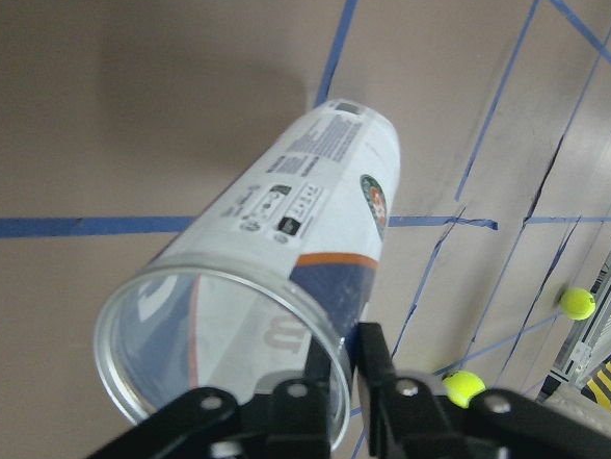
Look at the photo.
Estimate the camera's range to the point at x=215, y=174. 32 centimetres.
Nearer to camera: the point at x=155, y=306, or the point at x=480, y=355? The point at x=155, y=306.
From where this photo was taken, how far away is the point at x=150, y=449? 9 centimetres.
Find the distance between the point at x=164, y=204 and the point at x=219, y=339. 14 centimetres.
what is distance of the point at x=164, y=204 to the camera 30 centimetres.
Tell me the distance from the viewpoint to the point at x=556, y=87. 54 centimetres.
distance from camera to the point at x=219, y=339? 19 centimetres.
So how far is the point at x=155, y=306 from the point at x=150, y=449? 9 centimetres.
